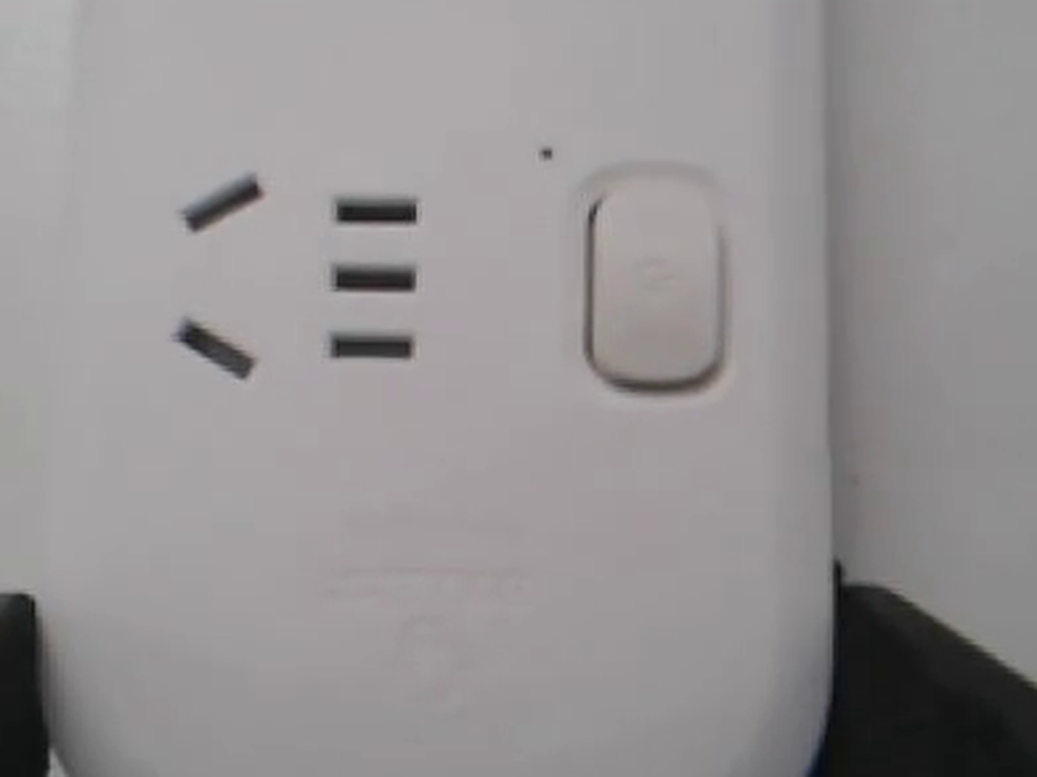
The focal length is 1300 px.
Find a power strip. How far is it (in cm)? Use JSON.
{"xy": [425, 478], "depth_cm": 11.2}
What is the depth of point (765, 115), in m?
0.116
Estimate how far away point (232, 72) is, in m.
0.119
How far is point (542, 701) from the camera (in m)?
0.109
